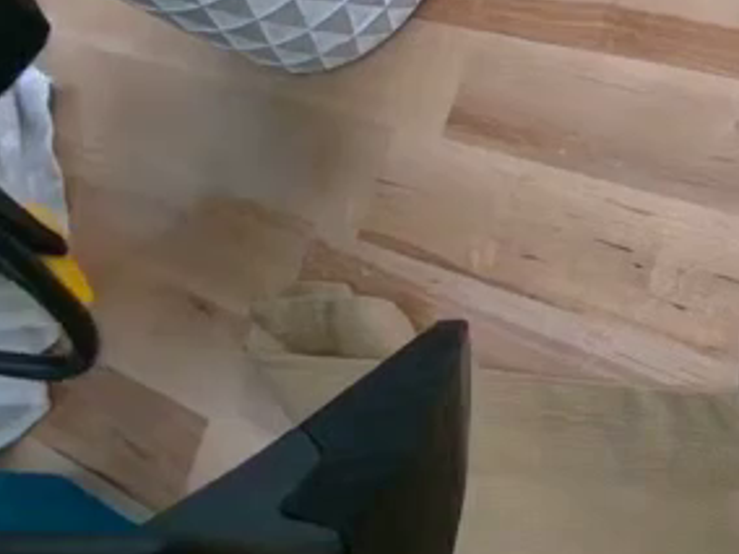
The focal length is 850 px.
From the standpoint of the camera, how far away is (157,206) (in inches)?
15.65

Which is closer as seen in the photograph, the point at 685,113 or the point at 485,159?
the point at 685,113

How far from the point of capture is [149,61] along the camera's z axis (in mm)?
415

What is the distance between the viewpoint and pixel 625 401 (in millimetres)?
261

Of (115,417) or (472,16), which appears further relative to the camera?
(115,417)

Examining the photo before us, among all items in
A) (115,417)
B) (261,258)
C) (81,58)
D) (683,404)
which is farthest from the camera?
(81,58)

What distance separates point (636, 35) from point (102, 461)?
0.927ft

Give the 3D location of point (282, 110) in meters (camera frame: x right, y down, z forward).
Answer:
(-0.035, -0.071, 0.365)

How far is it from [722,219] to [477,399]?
99 mm

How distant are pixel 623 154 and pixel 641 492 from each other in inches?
4.34

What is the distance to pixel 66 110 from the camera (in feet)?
1.455

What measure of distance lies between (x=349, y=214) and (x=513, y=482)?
123 millimetres

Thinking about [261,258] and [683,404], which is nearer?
[683,404]

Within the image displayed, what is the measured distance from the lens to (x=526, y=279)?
290 mm

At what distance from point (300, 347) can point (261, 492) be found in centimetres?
26.1

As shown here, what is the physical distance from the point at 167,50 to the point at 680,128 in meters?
0.249

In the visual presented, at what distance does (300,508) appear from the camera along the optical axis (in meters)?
0.065

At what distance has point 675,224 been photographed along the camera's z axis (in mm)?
262

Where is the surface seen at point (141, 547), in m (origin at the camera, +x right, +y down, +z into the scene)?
(-0.009, 0.011, 0.039)

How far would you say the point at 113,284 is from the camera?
0.405 meters

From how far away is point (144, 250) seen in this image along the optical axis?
15.69 inches

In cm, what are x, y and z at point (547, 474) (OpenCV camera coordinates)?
(5.8, 6.4, 27.1)

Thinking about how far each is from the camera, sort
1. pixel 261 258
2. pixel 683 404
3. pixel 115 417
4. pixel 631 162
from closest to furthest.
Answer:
pixel 683 404, pixel 631 162, pixel 261 258, pixel 115 417
